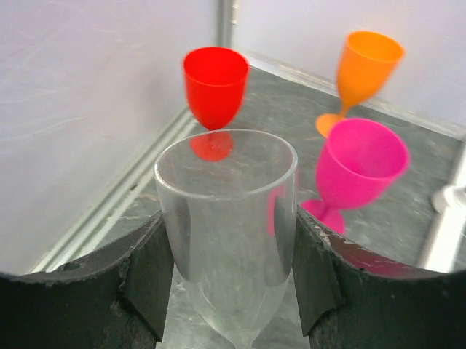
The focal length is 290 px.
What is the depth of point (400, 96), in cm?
55.0
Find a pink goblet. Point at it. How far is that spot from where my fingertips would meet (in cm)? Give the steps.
Where the fingertips would meet: pixel (232, 210), depth ≈ 14.9 cm
Pink goblet: pixel (362, 158), depth ≈ 33.8 cm
Ahead = object depth − fingertip depth = 33.8 − 14.9 = 18.9 cm
Right of the fingertips ≈ 15.2 cm
Down from the fingertips ≈ -3.8 cm
Total distance = √(ahead² + right² + down²) = √(18.9² + 15.2² + (-3.8)²) = 24.5 cm
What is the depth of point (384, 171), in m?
0.308
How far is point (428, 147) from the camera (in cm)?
52.4
